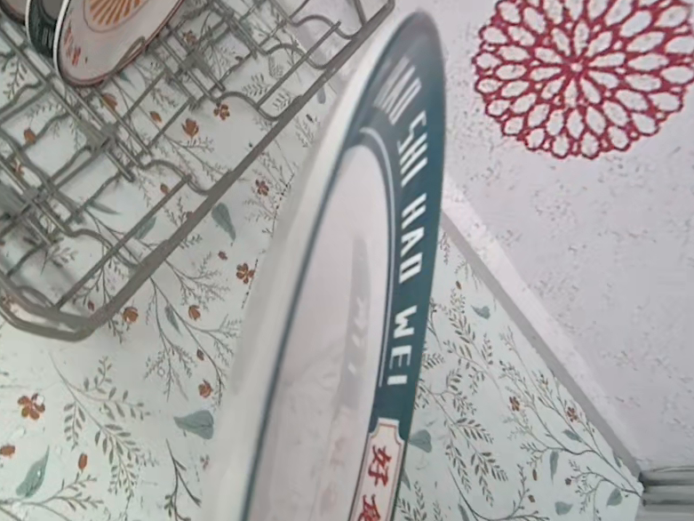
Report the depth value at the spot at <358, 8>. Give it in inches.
The camera is separated from the spot at <358, 8> by 23 inches.

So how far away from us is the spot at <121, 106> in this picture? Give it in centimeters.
The z-distance from the camera to the spot at <121, 106> is 46 centimeters.

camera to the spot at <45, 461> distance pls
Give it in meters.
Along the camera's viewing axis, the spot at <45, 461> is 0.35 meters out.

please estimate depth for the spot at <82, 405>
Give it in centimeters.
The range from the camera to the spot at <82, 405> is 37 centimeters.

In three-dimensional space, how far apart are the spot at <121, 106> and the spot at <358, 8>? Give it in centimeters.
The vector from the spot at <121, 106> to the spot at <358, 8> has a length of 25 centimeters.

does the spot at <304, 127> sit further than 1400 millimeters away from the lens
no

